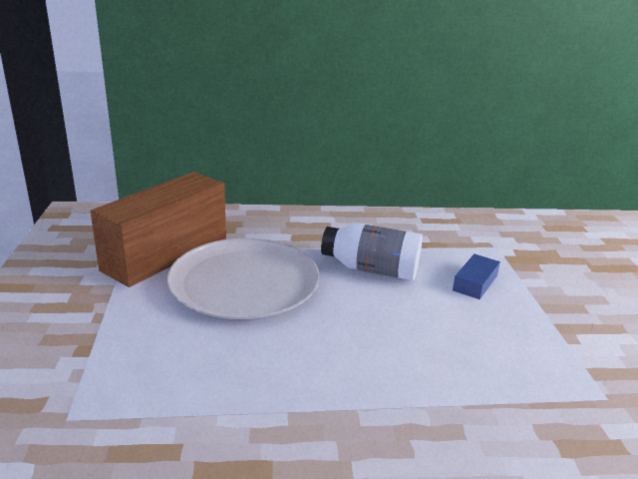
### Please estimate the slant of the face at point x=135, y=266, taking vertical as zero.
Roughly 0 deg

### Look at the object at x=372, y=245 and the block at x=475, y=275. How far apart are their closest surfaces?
Roughly 3.9 cm

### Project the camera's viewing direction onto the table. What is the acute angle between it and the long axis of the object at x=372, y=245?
Roughly 75 deg

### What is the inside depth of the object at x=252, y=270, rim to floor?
Roughly 0.8 cm

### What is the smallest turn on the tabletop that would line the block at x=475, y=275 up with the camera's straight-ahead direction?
Roughly 31 deg

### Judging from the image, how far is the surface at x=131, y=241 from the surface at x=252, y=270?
Roughly 12.1 cm

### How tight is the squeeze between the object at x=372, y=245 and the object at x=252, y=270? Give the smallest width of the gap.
Roughly 1.2 cm

